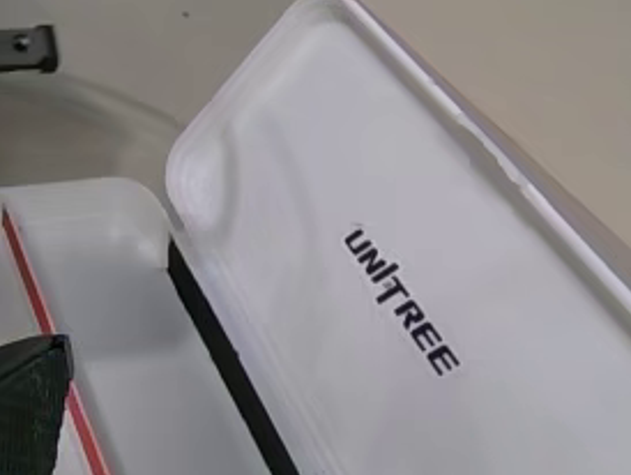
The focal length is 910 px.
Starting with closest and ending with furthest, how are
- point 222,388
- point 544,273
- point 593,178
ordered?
point 544,273 → point 222,388 → point 593,178

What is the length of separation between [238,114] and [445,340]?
0.111 metres

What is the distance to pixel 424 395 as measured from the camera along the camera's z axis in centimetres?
23.4

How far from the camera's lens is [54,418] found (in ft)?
0.325

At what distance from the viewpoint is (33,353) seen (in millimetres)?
94

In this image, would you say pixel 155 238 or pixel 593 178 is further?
pixel 593 178

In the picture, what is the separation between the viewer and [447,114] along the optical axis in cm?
24.8

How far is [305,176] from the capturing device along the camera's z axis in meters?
0.277

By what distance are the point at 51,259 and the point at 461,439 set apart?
0.476ft

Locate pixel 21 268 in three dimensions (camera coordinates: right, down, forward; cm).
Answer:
(-9.0, 1.0, 27.6)

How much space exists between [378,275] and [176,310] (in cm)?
7.3

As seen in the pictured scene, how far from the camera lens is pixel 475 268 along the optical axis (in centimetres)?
23.4

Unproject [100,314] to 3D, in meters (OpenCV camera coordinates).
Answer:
(-0.067, 0.024, 0.279)

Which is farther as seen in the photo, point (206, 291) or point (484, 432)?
point (206, 291)

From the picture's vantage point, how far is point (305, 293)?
0.871ft

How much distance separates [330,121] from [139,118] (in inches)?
4.85

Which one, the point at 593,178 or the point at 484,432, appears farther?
the point at 593,178

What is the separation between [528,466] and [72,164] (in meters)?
0.209

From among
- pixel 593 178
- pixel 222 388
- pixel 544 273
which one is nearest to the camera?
pixel 544 273

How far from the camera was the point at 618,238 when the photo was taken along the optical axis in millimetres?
384

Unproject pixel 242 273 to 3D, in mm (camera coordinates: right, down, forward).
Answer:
(-22, 11, 281)

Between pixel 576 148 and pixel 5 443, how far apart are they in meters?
0.390

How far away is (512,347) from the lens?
0.729ft
